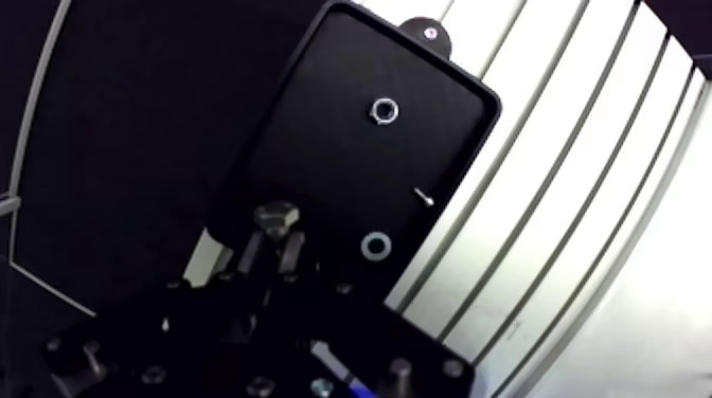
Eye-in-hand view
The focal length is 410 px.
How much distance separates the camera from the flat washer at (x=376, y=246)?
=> 31.5cm.
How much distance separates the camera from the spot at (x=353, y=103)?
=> 28.7cm.
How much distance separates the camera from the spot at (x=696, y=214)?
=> 32.2cm.
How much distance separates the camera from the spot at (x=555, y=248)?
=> 33.3cm.
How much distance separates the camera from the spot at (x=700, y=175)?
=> 31.1cm.
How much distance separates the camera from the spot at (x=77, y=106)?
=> 116.7cm.
